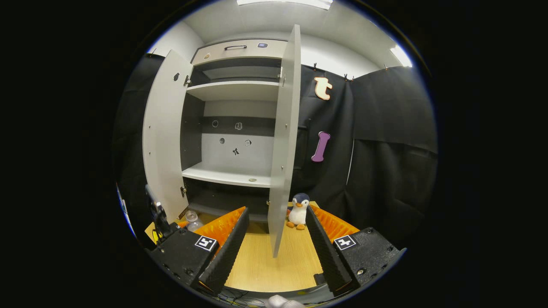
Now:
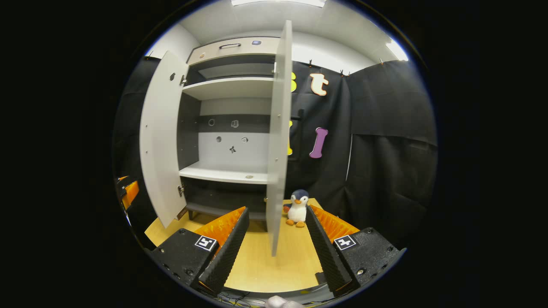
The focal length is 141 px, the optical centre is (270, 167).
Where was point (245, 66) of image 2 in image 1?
[250, 69]
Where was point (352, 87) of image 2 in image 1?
[356, 92]
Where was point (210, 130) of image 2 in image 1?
[214, 131]
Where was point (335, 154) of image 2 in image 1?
[336, 158]
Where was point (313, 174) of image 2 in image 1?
[314, 177]
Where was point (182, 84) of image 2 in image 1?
[186, 84]
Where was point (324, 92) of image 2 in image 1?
[328, 96]
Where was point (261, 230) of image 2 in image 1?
[262, 232]
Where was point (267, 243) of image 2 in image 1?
[268, 244]
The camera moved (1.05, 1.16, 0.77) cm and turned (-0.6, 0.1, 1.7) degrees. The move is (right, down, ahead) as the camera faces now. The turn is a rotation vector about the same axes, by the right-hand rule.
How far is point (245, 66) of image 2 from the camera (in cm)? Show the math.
In image 1: (250, 69)
Lens distortion: too large to triangulate
Estimated depth: about 48.1 cm
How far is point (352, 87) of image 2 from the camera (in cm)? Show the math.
In image 1: (356, 92)
Lens distortion: too large to triangulate
Estimated depth: about 101.5 cm
